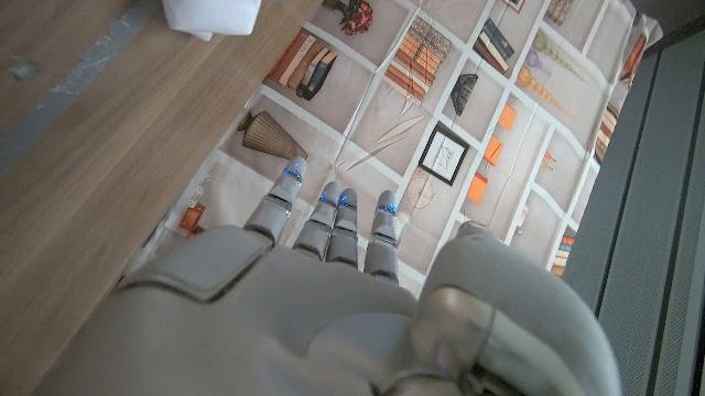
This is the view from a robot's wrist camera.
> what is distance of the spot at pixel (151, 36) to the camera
Roughly 0.222 m.
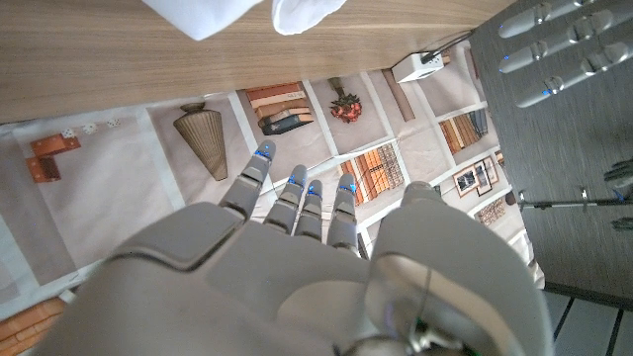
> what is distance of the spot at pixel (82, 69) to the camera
Roughly 0.249 m.
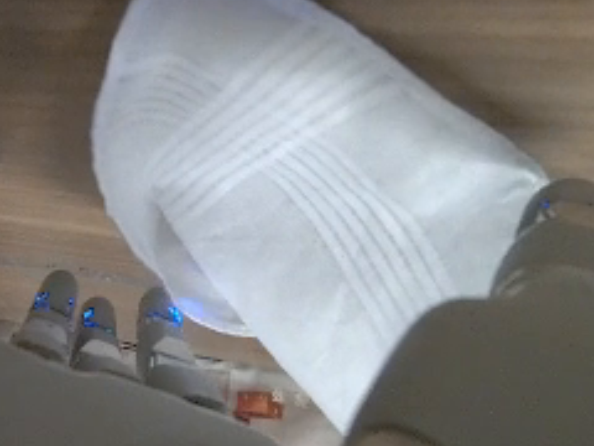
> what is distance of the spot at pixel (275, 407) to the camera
Roughly 0.564 m.
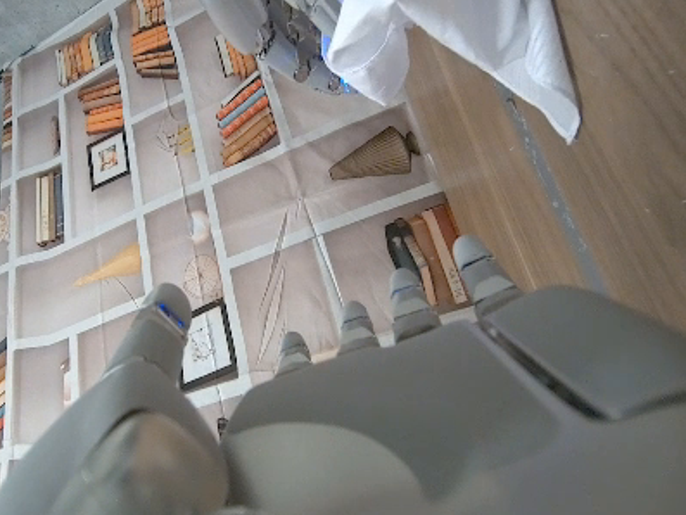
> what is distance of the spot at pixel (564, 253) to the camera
Roughly 0.325 m.
